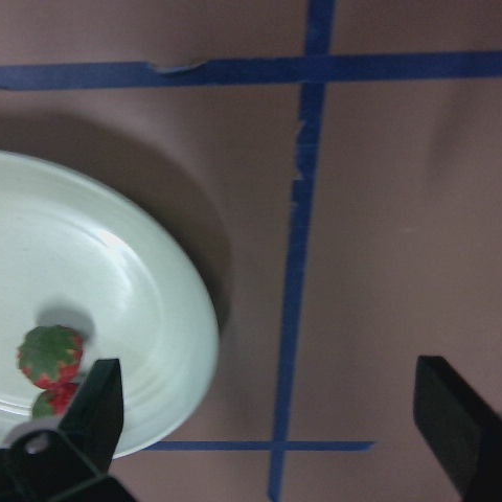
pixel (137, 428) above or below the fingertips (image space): below
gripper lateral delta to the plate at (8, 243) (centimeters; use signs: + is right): -12
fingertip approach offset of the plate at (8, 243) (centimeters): 7
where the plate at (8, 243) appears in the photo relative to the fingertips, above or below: above
